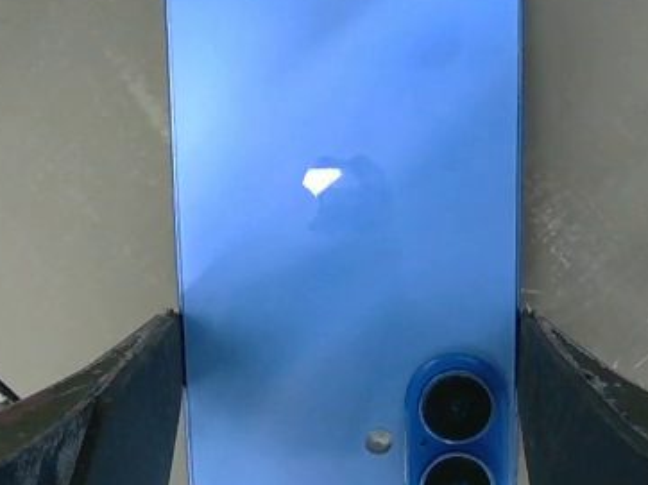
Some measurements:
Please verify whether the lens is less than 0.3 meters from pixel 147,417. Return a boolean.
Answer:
True
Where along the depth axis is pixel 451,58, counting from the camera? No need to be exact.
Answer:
Approx. 0.14 meters.
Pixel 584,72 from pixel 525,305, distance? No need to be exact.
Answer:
Approx. 0.05 meters.
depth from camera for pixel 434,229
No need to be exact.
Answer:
Approx. 0.14 meters.
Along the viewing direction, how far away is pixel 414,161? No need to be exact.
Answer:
Approx. 0.14 meters.
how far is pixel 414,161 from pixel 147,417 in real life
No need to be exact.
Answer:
Approx. 0.07 meters.
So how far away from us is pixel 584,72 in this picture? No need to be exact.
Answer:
Approx. 0.15 meters.
